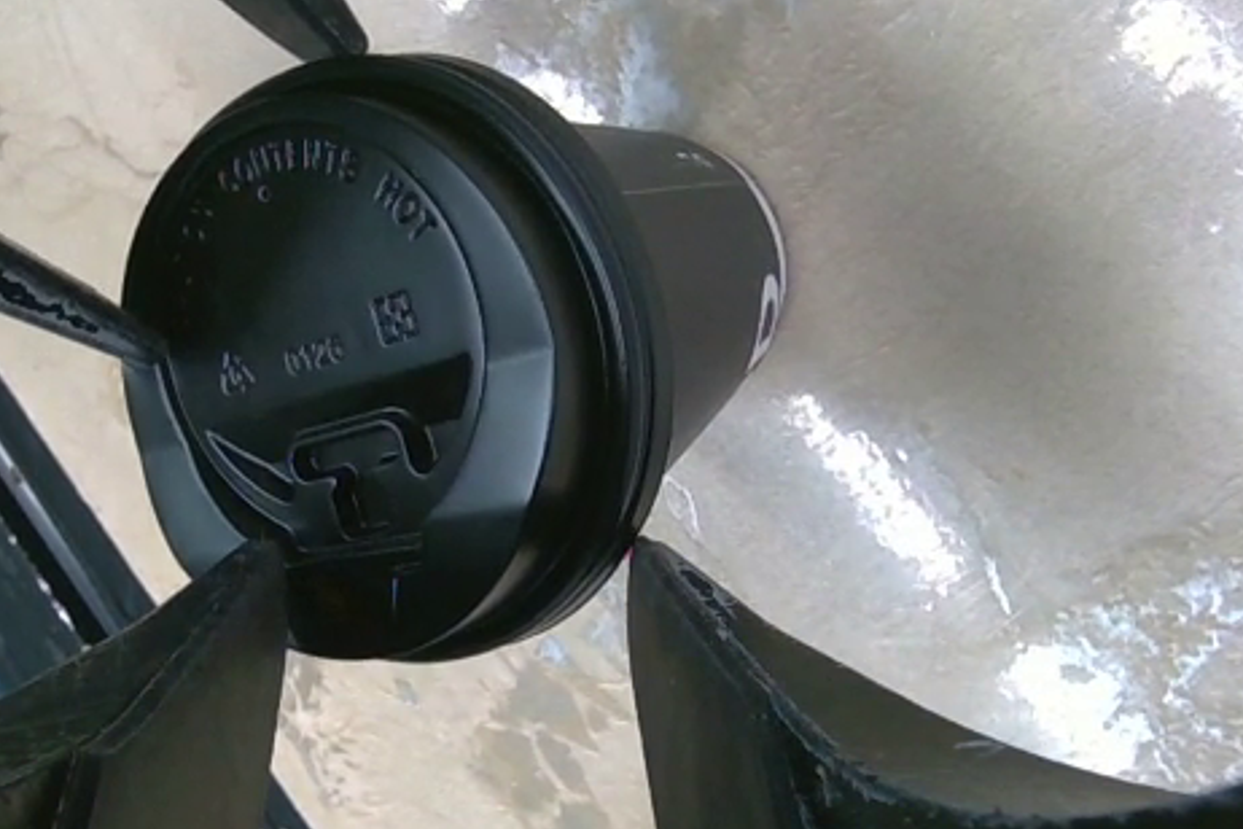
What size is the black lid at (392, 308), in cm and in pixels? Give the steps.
True size ≈ 7.9 cm
Edges: (379, 61), (412, 655)
Size in the image = √((412 − 379)² + (655 − 61)²) = 595 px
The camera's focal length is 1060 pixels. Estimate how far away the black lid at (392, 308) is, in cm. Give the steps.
Depth = focal length × true size / size in the image = 1060 × 7.9 / 595 = 14.1 cm
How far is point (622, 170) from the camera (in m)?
0.165
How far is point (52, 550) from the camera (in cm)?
39.4
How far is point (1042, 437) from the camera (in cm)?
21.4
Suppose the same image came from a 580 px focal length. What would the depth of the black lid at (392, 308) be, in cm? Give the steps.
Depth = focal length × true size / size in the image = 580 × 7.9 / 595 = 7.7 cm
